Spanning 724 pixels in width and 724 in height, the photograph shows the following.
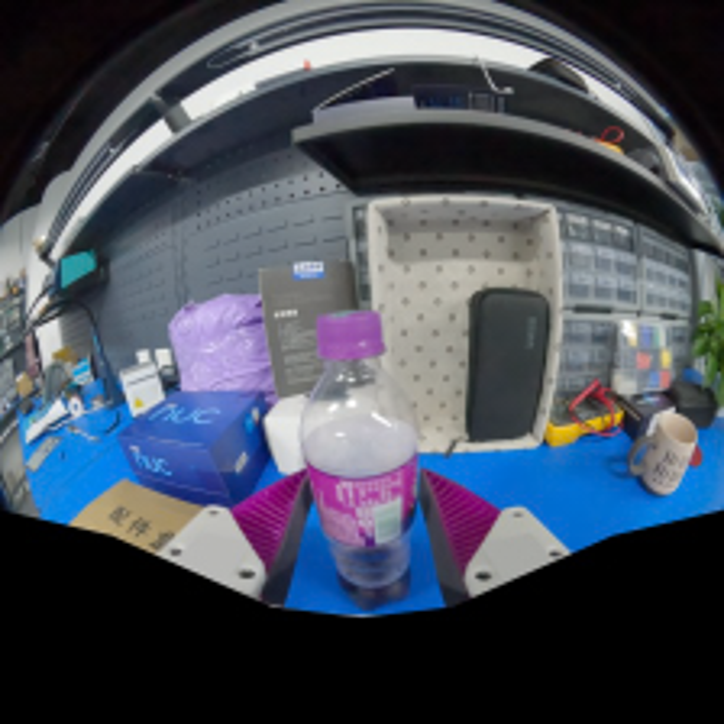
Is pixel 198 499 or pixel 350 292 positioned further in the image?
pixel 350 292

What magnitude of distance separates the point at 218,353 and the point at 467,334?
0.395 m

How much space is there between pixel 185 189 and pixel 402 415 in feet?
2.925

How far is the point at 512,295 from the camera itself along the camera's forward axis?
0.305m

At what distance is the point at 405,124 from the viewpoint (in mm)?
230

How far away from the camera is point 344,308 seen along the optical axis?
40.1cm

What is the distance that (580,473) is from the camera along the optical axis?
0.274 meters

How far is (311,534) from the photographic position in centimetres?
26.7

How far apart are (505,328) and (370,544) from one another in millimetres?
290

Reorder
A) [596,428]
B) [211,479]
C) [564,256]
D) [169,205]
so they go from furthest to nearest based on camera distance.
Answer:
[169,205], [564,256], [596,428], [211,479]

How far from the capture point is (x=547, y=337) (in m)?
0.319

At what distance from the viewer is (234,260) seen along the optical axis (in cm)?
62.8

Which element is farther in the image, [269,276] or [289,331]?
[289,331]

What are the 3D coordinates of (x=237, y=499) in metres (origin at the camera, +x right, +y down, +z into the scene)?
(-0.153, 0.169, 0.292)

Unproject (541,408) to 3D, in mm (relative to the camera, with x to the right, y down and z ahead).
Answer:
(258, 69, 346)

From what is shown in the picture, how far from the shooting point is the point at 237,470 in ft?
1.011

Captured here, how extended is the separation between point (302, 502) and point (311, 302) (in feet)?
1.014

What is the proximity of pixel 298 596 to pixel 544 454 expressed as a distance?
0.371m

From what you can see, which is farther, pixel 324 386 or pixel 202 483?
pixel 202 483

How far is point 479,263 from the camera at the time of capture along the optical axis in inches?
14.50

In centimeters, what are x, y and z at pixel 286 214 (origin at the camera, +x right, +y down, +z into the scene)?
(-17.6, -33.5, 57.1)

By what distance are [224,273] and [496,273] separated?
625mm

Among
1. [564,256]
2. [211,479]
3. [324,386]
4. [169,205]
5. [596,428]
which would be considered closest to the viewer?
[324,386]
